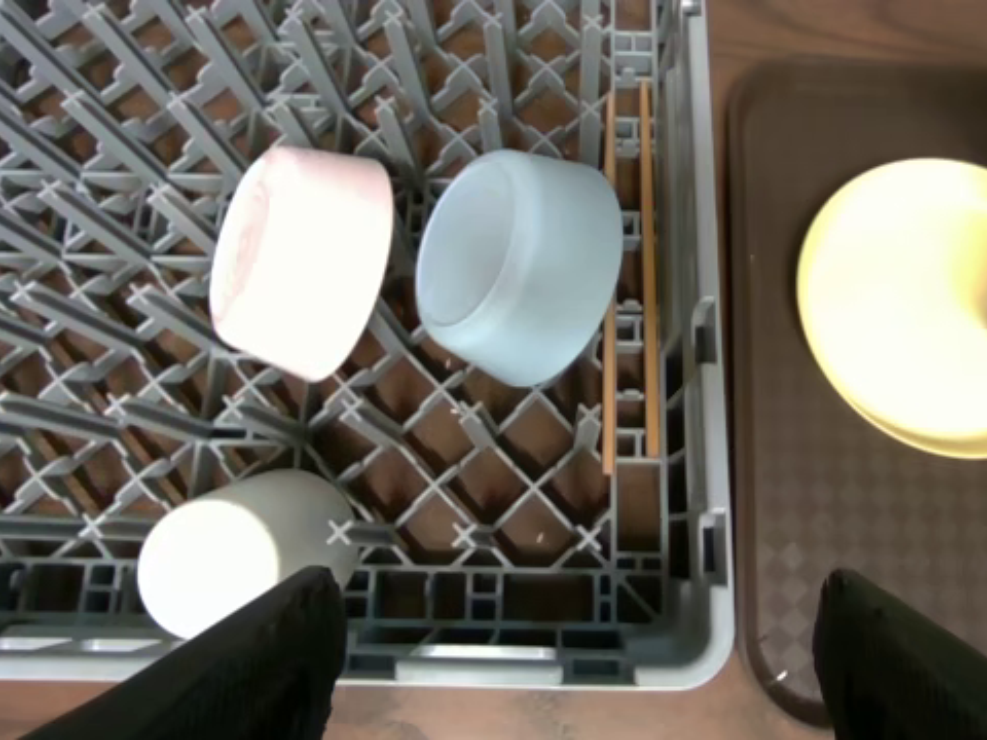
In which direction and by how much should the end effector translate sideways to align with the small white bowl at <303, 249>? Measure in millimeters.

left by 115 millimeters

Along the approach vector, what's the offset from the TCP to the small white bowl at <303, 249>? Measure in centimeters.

21.1 centimeters

